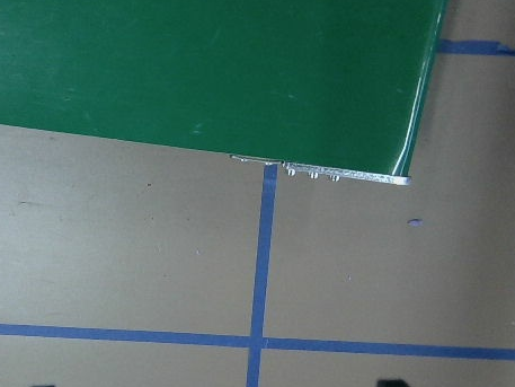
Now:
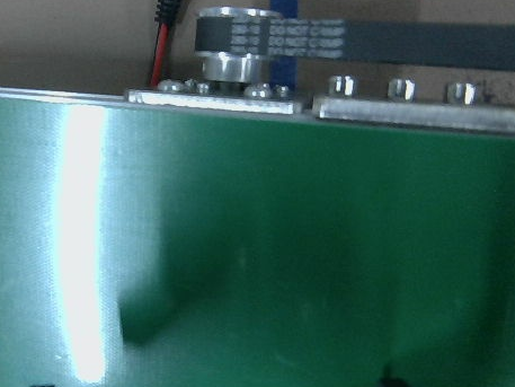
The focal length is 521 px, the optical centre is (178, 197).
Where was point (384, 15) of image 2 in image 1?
out of view
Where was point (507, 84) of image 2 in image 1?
out of view
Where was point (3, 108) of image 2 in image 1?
out of view
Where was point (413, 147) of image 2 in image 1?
out of view
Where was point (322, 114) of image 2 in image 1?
out of view
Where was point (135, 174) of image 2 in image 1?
out of view
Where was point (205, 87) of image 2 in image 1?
out of view
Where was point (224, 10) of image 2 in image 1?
out of view
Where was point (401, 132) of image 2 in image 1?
out of view
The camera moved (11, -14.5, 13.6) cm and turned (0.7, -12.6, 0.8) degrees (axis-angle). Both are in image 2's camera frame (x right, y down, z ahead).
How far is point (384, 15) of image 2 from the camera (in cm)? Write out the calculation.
Match in image 1: out of view, so can't triangulate
Depth by eye ~ 18.5 cm
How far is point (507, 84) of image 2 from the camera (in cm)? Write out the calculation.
Match in image 1: out of view, so can't triangulate
Depth by eye ~ 17.9 cm
